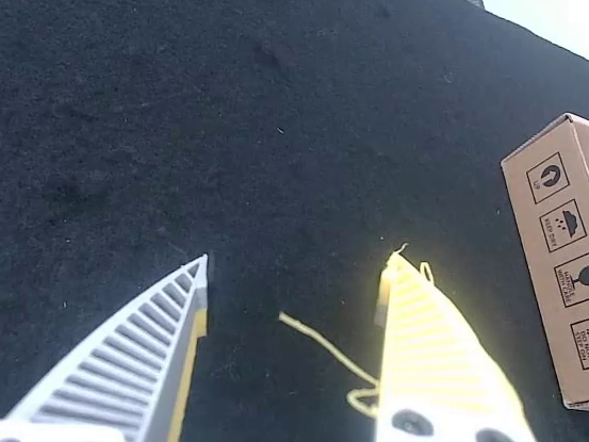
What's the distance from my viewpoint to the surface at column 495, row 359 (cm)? It's 24.9 centimeters away.
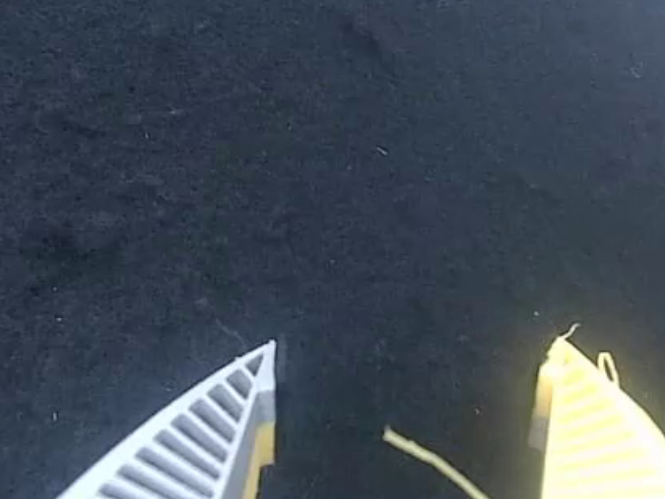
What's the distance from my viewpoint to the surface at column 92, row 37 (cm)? It's 24.0 centimeters away.
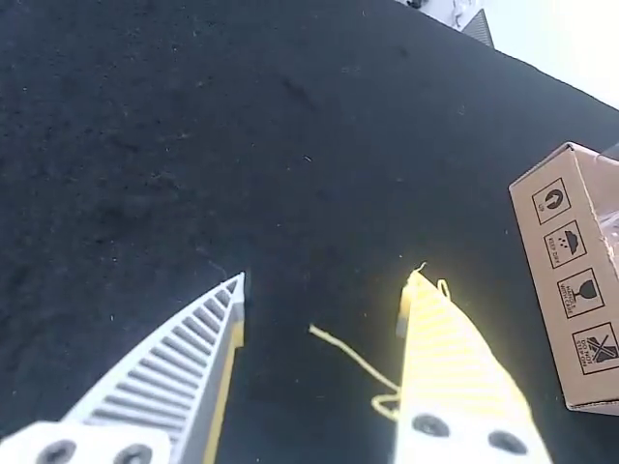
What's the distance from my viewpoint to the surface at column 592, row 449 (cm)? It's 23.6 centimeters away.
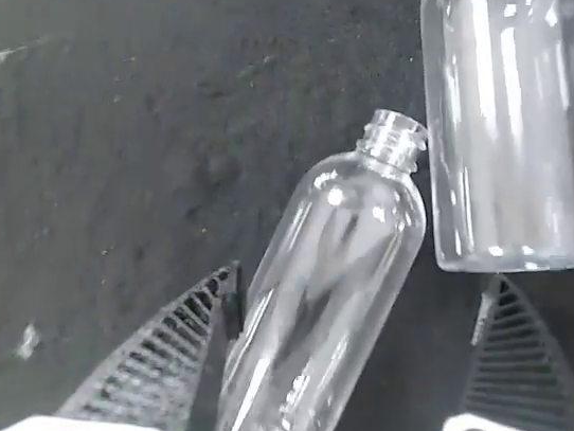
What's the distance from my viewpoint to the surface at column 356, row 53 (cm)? It's 17.9 centimeters away.
